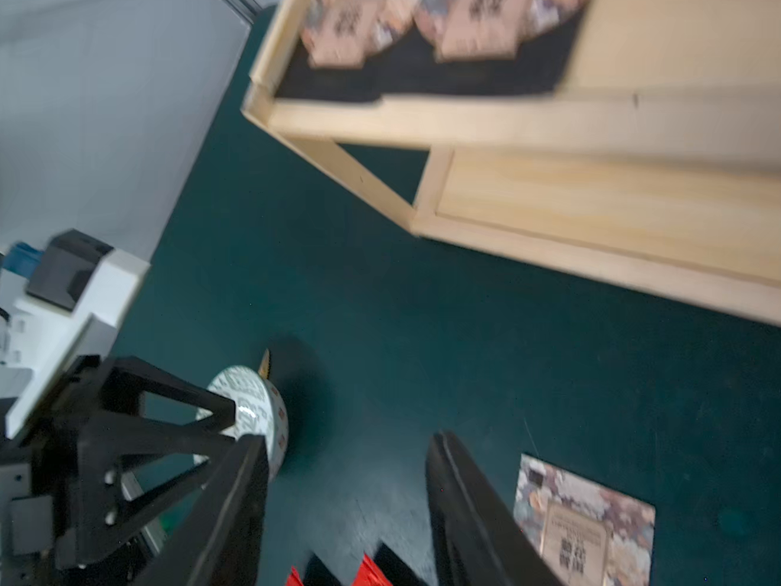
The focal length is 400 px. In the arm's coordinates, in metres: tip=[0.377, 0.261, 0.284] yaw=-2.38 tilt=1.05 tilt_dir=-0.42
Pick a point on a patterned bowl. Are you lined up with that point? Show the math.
Patterned bowl: at (267, 420)
Where the gripper would land if lowered vertically: (535, 457)
Offset right in the picture ≈ -0.211 m
Offset up in the picture ≈ 0.025 m
Picture right, in the arm's axes = (cos(yaw), sin(yaw)) = (cos(-2.38), sin(-2.38)) = (-0.724, -0.690)
Picture up, in the arm's axes = (-sin(yaw), cos(yaw)) = (0.690, -0.724)
Move = offset right × picture right + offset up × picture up = -0.211 × (-0.724, -0.690) + 0.025 × (0.690, -0.724) = (0.170, 0.127) m
Goal = tip + move = (0.377, 0.261) + (0.170, 0.127) = (0.547, 0.388) m
Length of the move = √(0.170² + 0.127²) = 0.212 m
Lined up (within 0.02 m)? 0.212 ≥ 0.02, so no
